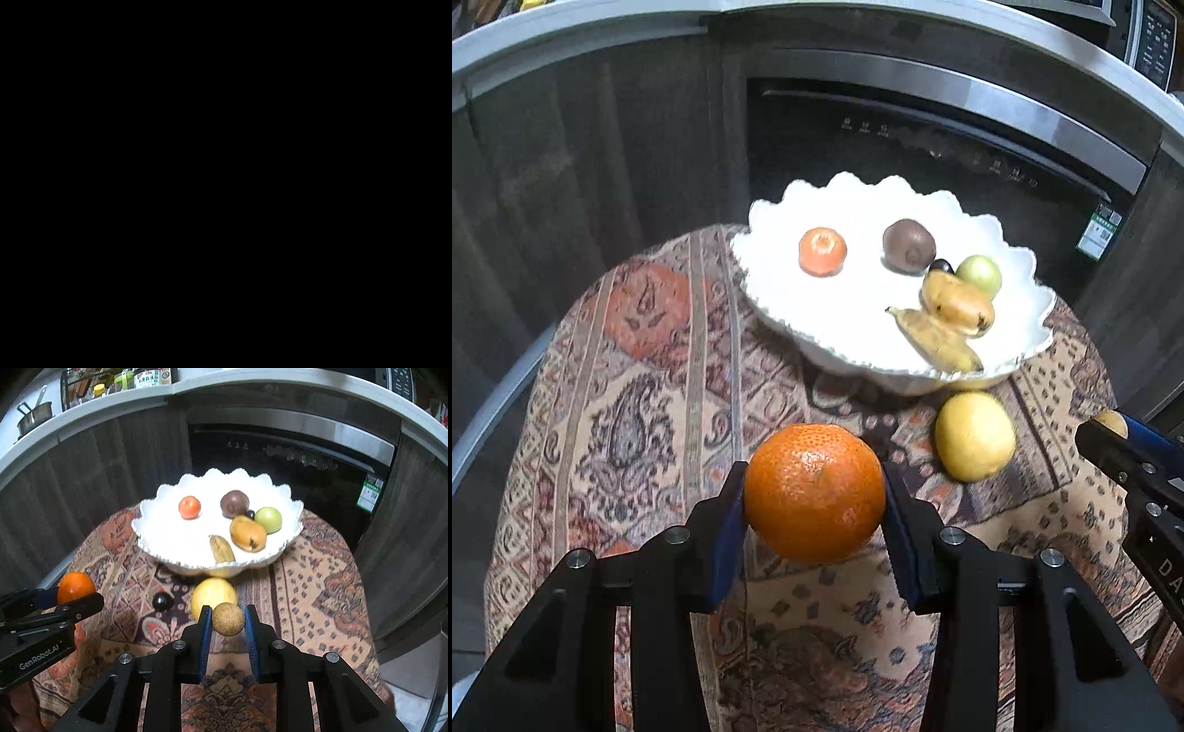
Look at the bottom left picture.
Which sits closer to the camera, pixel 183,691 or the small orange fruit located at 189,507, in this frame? pixel 183,691
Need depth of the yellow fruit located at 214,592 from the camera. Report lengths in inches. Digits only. 7.5
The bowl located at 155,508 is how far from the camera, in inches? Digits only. 13.0
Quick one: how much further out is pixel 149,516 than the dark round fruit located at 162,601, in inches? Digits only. 3.6
